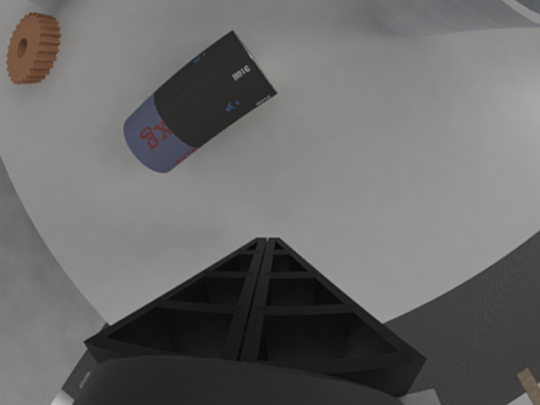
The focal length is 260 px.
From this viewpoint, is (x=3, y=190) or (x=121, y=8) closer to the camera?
(x=121, y=8)

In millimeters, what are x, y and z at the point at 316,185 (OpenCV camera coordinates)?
(23, -8, 129)

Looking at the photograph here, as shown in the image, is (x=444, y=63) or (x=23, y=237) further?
(x=23, y=237)

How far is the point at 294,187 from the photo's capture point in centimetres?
13.0

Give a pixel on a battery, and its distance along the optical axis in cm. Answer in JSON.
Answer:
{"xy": [197, 104], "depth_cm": 8.8}

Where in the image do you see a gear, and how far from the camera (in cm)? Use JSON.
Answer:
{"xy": [38, 52], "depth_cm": 9.6}

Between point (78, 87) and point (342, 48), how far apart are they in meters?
0.152

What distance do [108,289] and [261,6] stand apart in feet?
0.713

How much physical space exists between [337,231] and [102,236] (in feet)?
0.505

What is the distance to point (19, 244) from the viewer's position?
366 millimetres

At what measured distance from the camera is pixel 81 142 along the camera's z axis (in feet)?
0.433

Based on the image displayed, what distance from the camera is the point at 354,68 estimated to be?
106mm

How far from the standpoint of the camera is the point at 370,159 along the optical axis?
0.398 ft

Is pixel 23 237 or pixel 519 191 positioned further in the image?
pixel 23 237

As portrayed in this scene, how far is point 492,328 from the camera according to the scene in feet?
3.613

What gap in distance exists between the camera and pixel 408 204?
0.127 m

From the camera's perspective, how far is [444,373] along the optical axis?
127.8 cm

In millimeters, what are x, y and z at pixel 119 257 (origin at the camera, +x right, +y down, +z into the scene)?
(-106, 38, 160)

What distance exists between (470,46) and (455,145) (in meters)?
0.058
